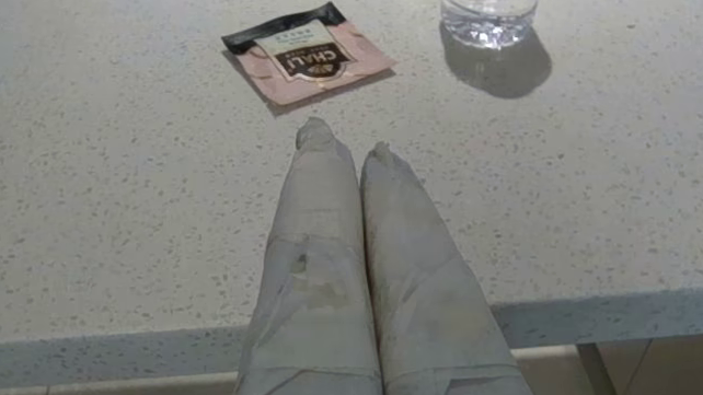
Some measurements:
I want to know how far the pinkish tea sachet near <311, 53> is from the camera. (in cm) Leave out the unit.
48.7
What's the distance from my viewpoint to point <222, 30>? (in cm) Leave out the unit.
51.6
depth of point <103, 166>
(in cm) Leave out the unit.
40.7
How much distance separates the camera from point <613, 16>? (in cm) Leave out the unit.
52.4
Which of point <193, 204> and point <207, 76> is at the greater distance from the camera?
point <207, 76>
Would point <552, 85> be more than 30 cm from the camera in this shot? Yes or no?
Yes
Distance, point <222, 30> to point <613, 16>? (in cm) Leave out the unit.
28.2
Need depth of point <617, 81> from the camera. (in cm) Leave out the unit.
46.6
